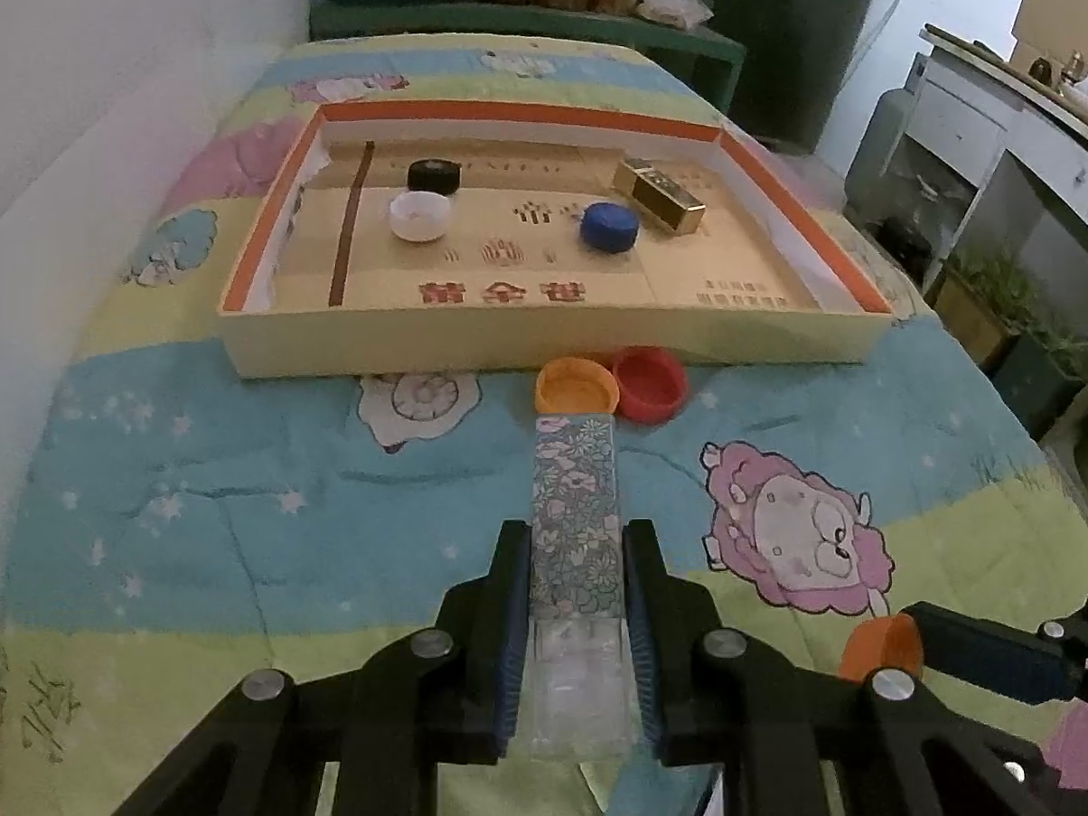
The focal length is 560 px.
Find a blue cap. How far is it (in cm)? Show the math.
Position in the image: (609, 228)
Opposite edges: (582, 218), (636, 236)
Apparent size = √((636 - 582)² + (236 - 218)²) = 57 px
Physical size ≈ 2.9 cm
Depth = focal length · physical size / apparent size = 560 · 2.9 / 57 = 28.5 cm
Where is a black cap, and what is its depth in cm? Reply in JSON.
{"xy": [433, 175], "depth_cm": 27.9}
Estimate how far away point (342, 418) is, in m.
0.184
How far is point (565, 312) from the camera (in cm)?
20.0
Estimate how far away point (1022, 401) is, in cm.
98.6
